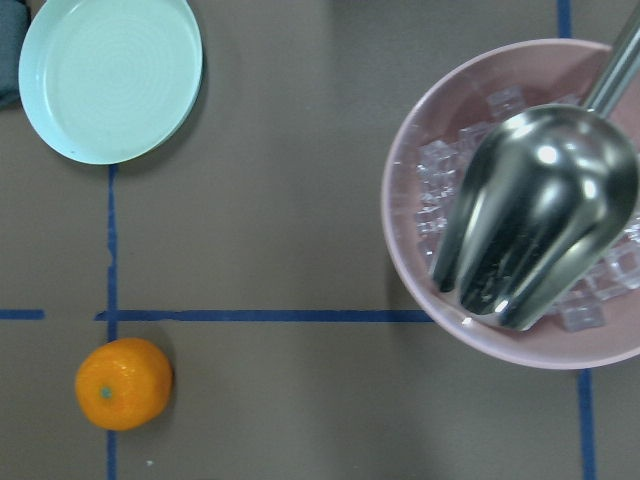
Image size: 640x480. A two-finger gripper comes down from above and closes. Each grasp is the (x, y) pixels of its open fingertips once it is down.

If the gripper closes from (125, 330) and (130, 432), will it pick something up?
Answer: Yes

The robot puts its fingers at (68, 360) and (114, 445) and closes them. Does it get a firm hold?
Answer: No

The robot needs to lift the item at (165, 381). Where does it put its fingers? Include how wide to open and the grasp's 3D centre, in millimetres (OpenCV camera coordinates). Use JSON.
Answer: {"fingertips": [[112, 333], [148, 430]], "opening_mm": 90, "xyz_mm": [-166, 125, 403]}

